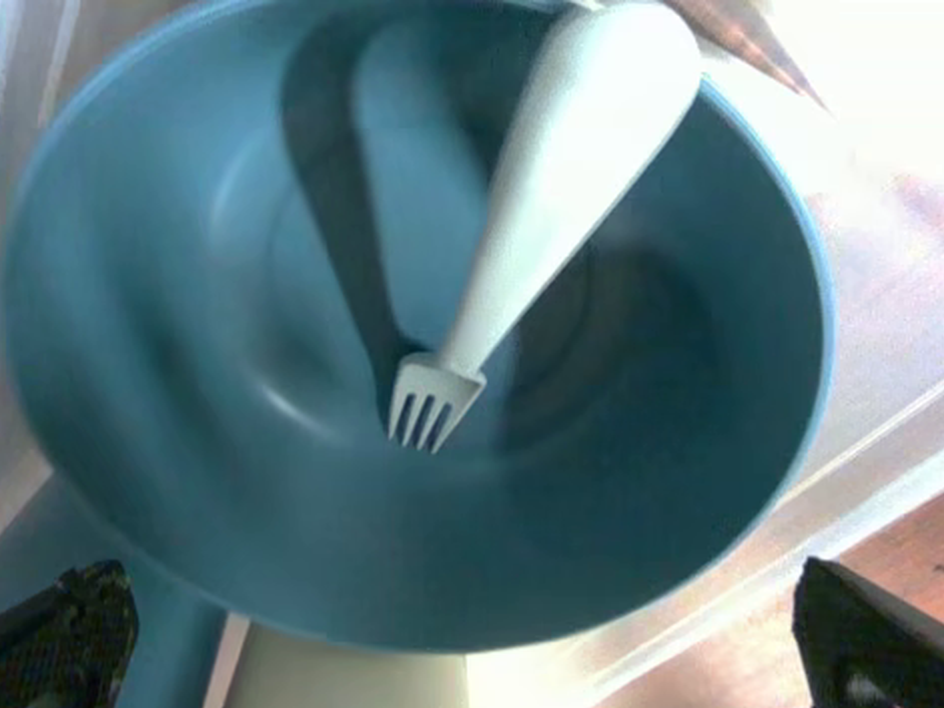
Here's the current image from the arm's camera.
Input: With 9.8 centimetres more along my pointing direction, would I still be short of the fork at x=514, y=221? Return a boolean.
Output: false
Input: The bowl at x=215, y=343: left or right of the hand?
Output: left
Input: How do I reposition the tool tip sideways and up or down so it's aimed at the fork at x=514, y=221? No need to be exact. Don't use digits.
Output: one centimetre right and five centimetres up
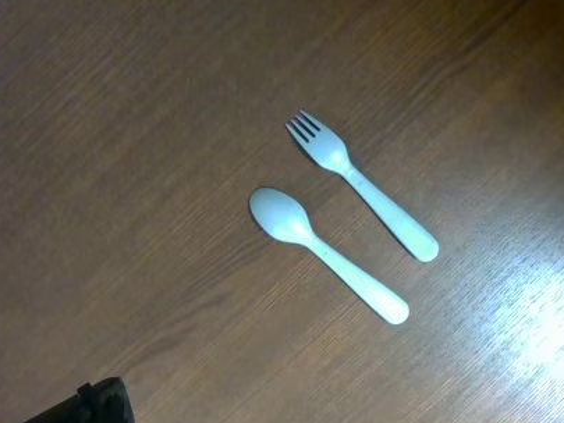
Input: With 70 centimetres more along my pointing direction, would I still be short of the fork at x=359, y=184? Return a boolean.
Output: false
